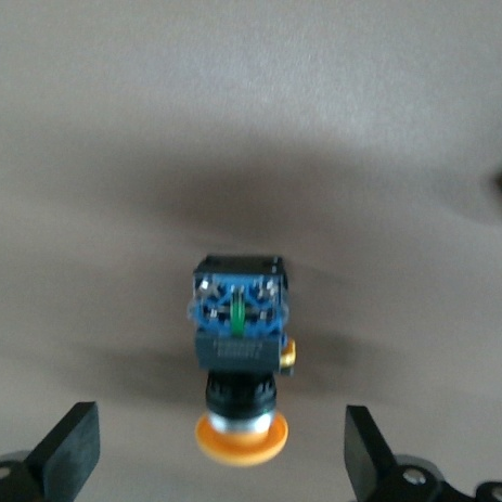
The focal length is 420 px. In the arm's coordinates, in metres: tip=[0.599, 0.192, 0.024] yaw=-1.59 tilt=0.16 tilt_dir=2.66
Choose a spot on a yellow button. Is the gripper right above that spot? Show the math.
Yellow button: at (241, 359)
Spot straight below the gripper: (226, 411)
Error right in the picture: about 0.007 m
Error up in the picture: about 0.022 m
Picture right, in the arm's axes = (cos(yaw), sin(yaw)) = (cos(-1.59), sin(-1.59)) = (-0.019, -1.000)
Picture up, in the arm's axes = (-sin(yaw), cos(yaw)) = (1.000, -0.019)
Move = error right * picture right + error up * picture up = 0.007 * (-0.019, -1.000) + 0.022 * (1.000, -0.019) = (0.022, -0.007) m
New position = tip + move = (0.599, 0.192) + (0.022, -0.007) = (0.621, 0.185) m
Length of the move = sqrt(0.022^2 + (-0.007)^2) = 0.023 m
Lined up (within 0.02 m)? 0.023 >= 0.02, so no
